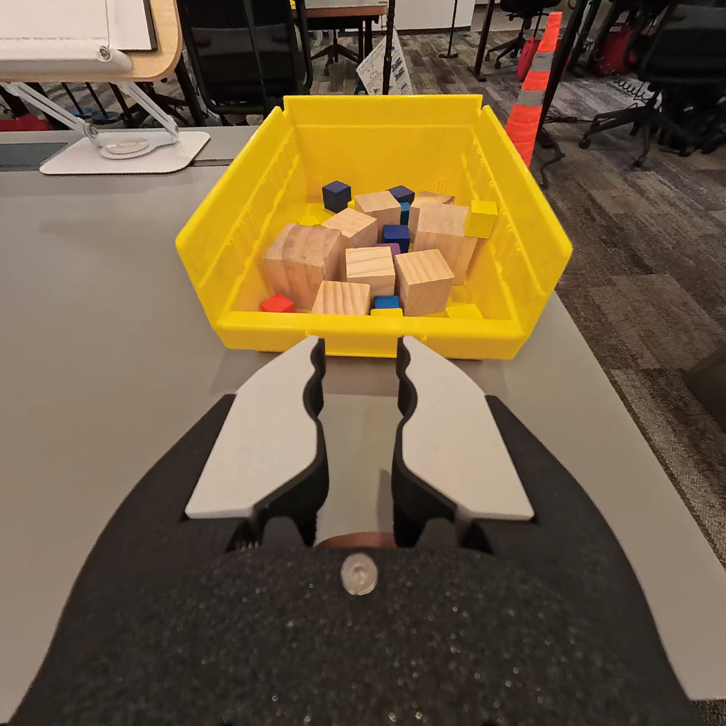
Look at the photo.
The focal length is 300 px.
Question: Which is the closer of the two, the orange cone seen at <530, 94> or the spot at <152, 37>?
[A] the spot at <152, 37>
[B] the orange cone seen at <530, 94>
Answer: A

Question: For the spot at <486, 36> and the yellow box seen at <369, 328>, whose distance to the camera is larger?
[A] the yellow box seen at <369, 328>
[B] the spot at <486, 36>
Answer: B

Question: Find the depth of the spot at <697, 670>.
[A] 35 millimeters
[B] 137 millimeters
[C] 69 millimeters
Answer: B

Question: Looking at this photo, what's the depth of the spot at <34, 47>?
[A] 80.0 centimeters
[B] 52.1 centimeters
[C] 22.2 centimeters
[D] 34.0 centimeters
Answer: D

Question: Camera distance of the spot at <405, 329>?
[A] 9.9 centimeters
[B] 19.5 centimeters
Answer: B

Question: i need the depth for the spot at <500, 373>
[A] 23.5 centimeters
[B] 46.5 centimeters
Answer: A

